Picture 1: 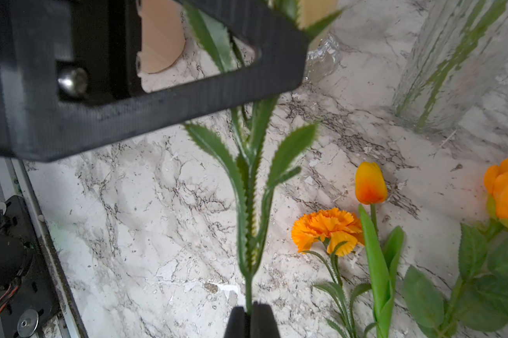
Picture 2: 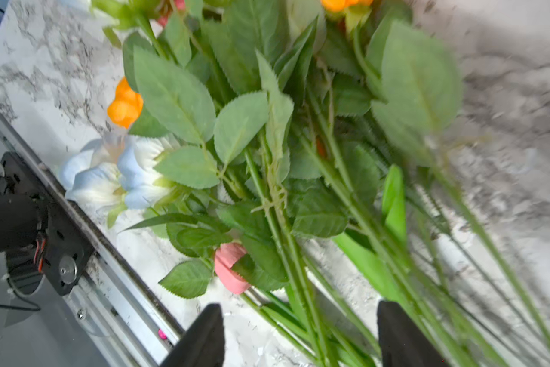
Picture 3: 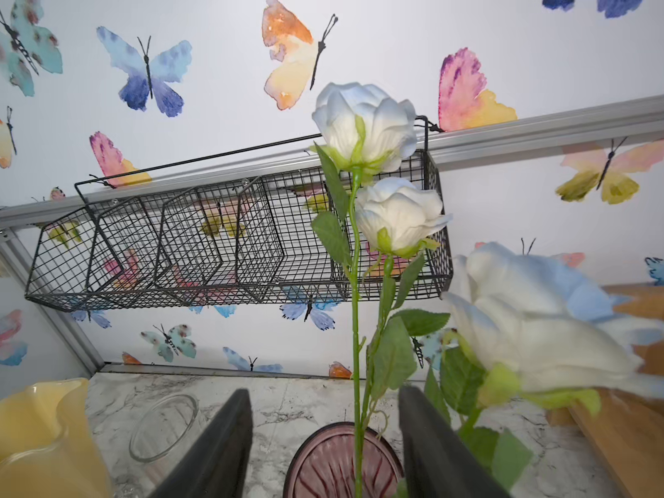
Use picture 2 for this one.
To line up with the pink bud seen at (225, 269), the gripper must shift left.
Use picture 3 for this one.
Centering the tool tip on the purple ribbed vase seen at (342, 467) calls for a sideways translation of 2.0 cm right.
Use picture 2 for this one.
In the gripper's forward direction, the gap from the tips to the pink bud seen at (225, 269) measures 11.2 cm.
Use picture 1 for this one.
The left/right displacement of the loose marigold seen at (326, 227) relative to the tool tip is 8.1 cm right.
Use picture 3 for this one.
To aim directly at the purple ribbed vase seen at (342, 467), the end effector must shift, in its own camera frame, down.
